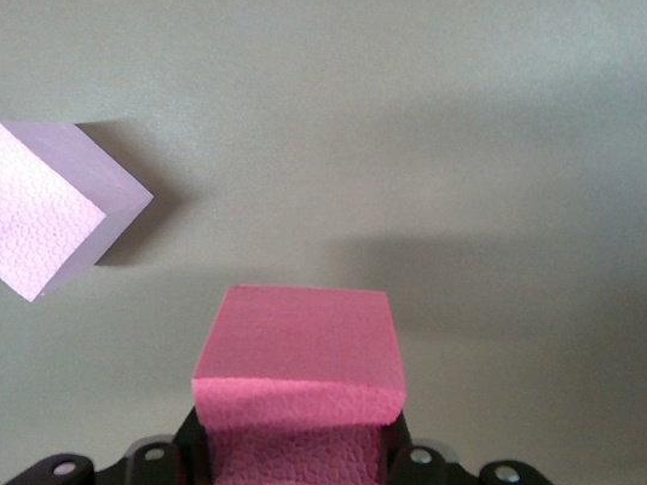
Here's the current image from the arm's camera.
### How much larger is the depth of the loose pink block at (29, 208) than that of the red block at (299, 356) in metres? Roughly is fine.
0.08

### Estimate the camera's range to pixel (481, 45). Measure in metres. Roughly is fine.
0.25

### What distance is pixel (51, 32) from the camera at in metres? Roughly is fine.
0.25

